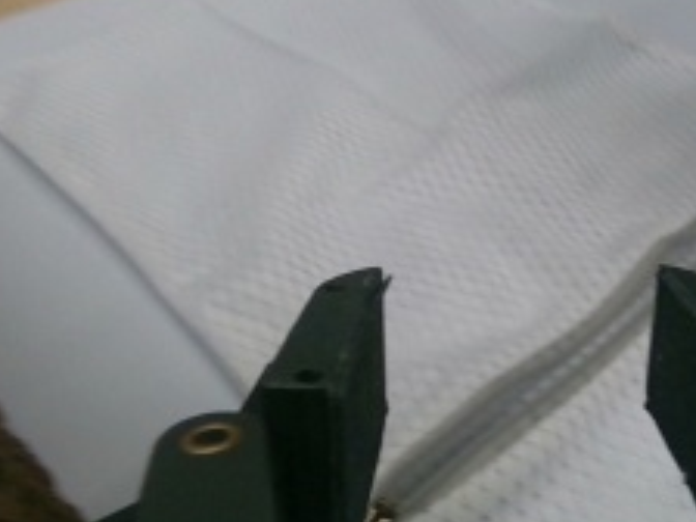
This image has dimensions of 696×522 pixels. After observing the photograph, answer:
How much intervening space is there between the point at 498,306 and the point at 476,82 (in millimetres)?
146

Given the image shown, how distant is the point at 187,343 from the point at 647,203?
0.598ft

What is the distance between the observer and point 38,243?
27.7 cm

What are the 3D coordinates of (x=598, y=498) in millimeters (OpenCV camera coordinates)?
(69, 66, 177)

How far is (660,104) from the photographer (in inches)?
12.09

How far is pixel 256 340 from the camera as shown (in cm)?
23.2

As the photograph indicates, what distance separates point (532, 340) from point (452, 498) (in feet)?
0.204

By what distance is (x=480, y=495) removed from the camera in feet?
0.600

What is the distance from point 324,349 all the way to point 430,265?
171mm

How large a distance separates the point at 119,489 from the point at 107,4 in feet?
1.035

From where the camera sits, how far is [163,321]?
0.797 ft

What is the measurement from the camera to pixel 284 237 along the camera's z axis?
266mm

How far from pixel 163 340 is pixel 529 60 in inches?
8.98

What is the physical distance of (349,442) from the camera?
7.6 centimetres

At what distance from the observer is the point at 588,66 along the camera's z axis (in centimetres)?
33.3

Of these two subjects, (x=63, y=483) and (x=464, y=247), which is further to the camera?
(x=464, y=247)

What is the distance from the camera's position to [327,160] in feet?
0.977

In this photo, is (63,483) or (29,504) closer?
(29,504)

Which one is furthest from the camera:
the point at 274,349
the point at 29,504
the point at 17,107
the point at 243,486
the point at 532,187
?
the point at 17,107

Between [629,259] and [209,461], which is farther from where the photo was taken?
[629,259]

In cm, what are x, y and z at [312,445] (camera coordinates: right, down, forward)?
(-0.4, 2.0, 7.3)

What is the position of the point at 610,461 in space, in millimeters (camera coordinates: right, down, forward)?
(76, 58, 184)

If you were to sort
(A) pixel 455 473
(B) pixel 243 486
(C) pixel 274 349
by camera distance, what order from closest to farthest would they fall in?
(B) pixel 243 486, (A) pixel 455 473, (C) pixel 274 349
